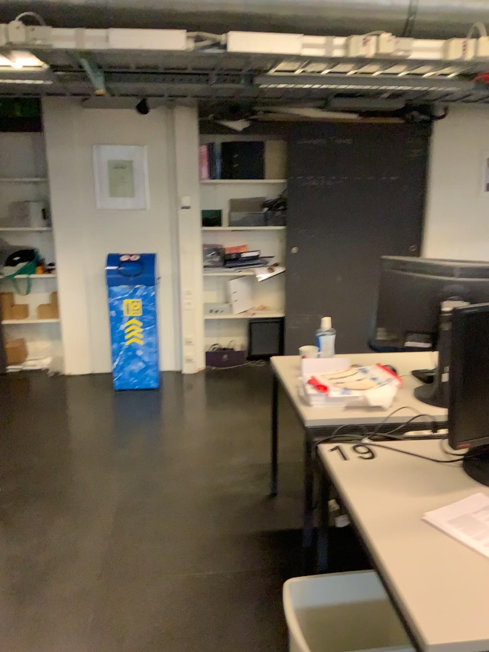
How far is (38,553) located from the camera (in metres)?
2.33

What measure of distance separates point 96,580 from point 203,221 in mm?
3328

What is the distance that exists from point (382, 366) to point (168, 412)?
2.04 metres

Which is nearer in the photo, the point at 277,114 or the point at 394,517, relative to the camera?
the point at 394,517

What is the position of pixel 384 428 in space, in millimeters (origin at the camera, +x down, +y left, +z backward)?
(358, -480, -1876)

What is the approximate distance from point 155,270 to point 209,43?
2.25 m

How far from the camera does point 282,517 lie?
8.57 ft

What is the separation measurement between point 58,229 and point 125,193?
0.62 metres

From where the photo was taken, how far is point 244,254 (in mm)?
4828

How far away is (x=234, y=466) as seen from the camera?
3104 mm

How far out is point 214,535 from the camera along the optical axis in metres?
2.45

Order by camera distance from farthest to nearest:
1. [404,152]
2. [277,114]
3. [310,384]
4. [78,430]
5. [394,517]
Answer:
[404,152] > [277,114] > [78,430] > [310,384] > [394,517]

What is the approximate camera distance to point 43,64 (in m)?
2.73

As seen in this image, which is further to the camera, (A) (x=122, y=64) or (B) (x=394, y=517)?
(A) (x=122, y=64)

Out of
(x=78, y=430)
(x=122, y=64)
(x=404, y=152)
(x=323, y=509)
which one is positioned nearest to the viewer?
(x=323, y=509)

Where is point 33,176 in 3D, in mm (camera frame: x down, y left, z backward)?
(-1235, 1769, -4523)

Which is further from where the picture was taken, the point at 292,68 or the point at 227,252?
the point at 227,252

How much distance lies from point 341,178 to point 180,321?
73.0 inches

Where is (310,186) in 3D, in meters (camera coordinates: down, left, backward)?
(-1.19, -0.56, -4.67)

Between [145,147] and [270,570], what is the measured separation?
11.2 feet

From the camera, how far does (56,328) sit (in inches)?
185

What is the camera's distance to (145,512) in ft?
8.66

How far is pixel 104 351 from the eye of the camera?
15.8 feet
